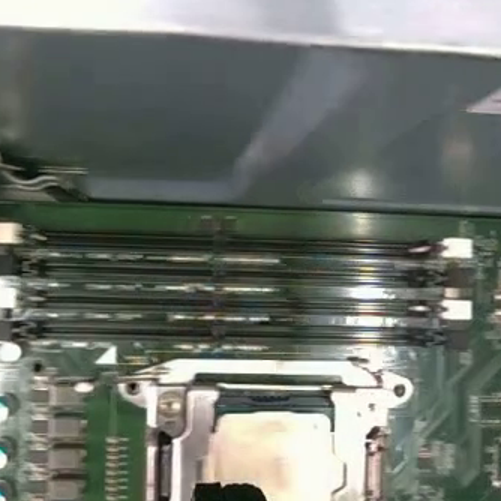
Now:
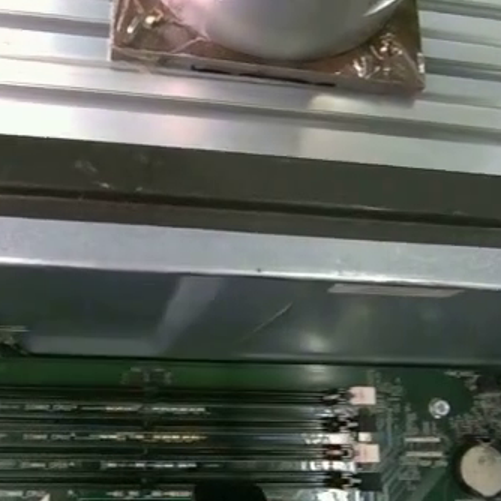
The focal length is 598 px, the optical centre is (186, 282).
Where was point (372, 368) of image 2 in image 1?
[465, 219]
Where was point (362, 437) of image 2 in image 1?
[449, 293]
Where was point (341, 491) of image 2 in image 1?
[423, 348]
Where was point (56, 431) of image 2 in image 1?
[120, 281]
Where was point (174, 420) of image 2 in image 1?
[246, 271]
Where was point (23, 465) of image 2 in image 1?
[87, 316]
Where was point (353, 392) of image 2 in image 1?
[445, 244]
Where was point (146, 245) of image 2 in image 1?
[297, 6]
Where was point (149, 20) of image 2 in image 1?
out of view
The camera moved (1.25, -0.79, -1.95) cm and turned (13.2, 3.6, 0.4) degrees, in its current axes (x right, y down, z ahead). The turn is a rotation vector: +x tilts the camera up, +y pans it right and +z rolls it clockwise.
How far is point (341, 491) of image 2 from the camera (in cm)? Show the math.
Match in image 1: (423, 348)
Lens distortion: small
With the camera's turn undone = (423, 348) rotated by (-13.2, -3.6, -0.4) degrees = (393, 489)
Shift in x = 393 − 341 = 52 px
Pixels from centre = 393 − 186 = 207 px
Depth = (focal length × move right − pixels from centre × move ahead) / shift = (598 × 1.25 − 207 × (-1.95)) / 52 = (747.5 − (-403.65)) / 52 = 1151.15 / 52 = 22.1 cm
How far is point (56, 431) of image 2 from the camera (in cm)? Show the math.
Match in image 1: (120, 281)
Lens distortion: small
With the camera's turn undone = (120, 281) rotated by (-13.2, -3.6, -0.4) degrees = (80, 423)
Shift in x = 80 − 56 = 24 px
Pixels from centre = 80 − 186 = -106 px
Depth = (focal length × move right − pixels from centre × move ahead) / shift = (598 × 1.25 − (-106) × (-1.95)) / 24 = (747.5 − 206.7) / 24 = 540.8 / 24 = 22.5 cm
